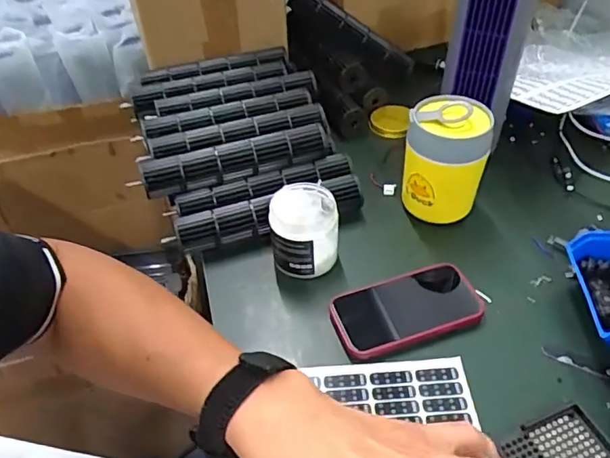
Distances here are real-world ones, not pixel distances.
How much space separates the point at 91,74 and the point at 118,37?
0.450 ft

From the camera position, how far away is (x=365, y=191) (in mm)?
710

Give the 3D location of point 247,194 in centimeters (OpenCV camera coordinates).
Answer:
(-7.4, -4.5, 66.2)

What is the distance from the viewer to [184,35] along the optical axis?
2.699 feet

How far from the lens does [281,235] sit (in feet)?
1.82

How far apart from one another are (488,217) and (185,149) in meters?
0.39

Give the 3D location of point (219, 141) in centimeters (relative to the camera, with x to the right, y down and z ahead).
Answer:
(-11.2, -11.4, 67.4)

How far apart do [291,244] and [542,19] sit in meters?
0.71

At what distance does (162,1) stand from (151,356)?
59.5 centimetres

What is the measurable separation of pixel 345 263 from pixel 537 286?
0.21 metres

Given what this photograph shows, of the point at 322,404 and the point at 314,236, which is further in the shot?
the point at 314,236

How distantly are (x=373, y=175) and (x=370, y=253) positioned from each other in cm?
15.3

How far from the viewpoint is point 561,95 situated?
693mm

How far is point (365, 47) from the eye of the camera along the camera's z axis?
0.91 meters

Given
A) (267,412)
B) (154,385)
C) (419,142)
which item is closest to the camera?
(267,412)

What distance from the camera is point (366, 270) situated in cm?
59.3

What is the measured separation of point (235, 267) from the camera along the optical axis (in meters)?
0.64

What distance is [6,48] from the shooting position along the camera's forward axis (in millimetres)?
1237

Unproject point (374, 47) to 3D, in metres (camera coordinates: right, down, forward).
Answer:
(0.122, -0.317, 0.905)

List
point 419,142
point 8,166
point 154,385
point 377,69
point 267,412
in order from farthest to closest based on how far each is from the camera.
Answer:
1. point 8,166
2. point 377,69
3. point 419,142
4. point 154,385
5. point 267,412

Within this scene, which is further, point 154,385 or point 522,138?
point 522,138

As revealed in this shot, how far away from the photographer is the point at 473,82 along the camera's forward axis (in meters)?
0.67
